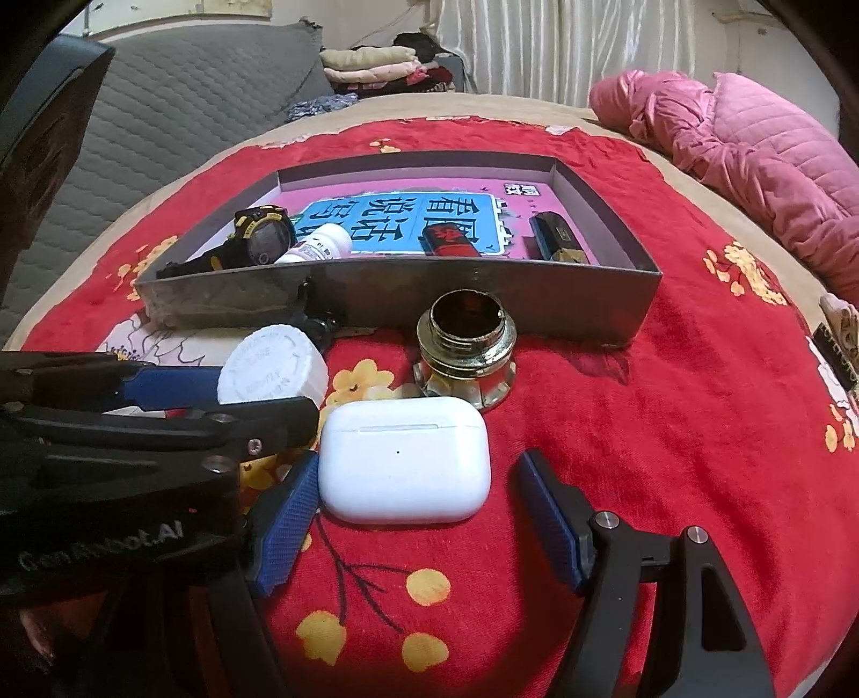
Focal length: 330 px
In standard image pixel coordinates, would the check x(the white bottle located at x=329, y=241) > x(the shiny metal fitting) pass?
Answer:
no
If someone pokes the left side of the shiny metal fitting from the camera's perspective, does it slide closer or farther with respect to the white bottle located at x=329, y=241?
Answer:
farther
